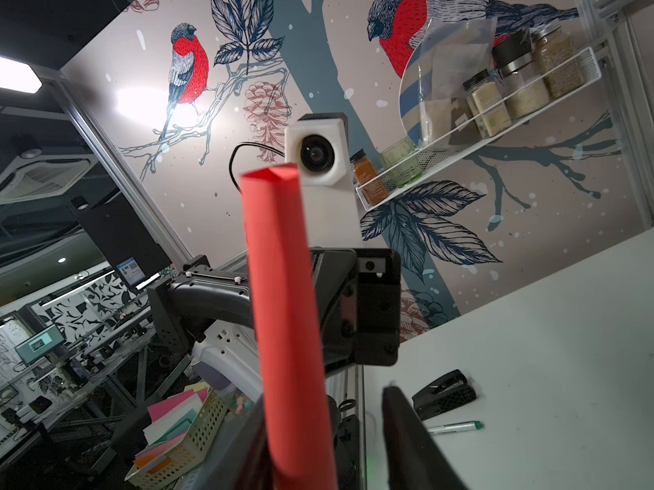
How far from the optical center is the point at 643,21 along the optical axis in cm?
47.9

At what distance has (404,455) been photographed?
7.5cm

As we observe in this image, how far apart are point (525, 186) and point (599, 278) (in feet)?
0.73

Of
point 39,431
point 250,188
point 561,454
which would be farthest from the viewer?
point 39,431

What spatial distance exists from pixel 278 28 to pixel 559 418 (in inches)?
32.33

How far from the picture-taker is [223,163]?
26.92 inches

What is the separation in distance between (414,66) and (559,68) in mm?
251

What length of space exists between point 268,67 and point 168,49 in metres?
0.23

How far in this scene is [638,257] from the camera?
520mm

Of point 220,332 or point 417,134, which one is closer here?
point 220,332

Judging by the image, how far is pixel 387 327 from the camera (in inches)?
6.89

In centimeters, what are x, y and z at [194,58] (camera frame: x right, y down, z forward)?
(-30.2, -39.6, 62.3)

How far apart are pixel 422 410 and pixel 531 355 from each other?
209 mm

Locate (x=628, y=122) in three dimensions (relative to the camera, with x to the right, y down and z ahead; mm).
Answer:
(613, -233, 551)

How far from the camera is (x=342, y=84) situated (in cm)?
61.6

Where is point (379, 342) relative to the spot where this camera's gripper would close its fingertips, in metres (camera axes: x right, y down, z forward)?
(0.031, 0.007, 0.076)

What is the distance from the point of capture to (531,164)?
616mm

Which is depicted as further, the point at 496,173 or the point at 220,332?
the point at 496,173

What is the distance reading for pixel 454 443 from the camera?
0.43 m

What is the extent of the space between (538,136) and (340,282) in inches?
26.93

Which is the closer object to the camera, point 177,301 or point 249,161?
point 177,301

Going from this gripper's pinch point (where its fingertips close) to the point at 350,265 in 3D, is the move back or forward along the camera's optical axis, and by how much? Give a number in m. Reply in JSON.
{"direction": "forward", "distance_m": 0.060}

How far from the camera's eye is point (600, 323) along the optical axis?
459 millimetres

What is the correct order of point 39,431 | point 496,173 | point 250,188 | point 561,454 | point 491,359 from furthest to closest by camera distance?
point 39,431 → point 496,173 → point 491,359 → point 561,454 → point 250,188

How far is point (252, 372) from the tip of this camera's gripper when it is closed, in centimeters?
35.7

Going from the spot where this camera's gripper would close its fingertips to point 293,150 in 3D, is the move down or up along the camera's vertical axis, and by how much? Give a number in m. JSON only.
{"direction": "up", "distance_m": 0.096}

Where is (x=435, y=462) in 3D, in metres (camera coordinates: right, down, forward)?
(0.025, 0.047, 0.064)
